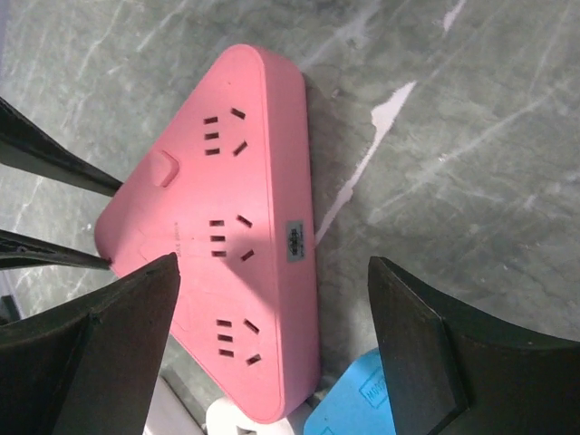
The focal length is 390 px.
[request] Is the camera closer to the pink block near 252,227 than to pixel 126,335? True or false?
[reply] False.
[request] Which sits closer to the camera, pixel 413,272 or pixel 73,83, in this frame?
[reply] Pixel 413,272.
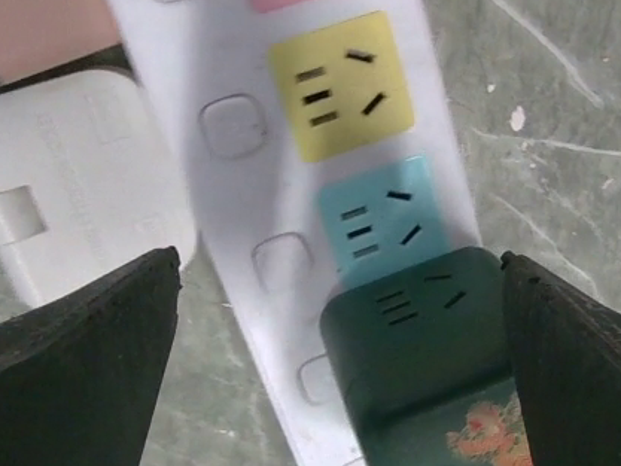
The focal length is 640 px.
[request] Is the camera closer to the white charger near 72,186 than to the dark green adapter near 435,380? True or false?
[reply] False.
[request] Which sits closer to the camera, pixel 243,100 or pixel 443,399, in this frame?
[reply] Pixel 443,399.
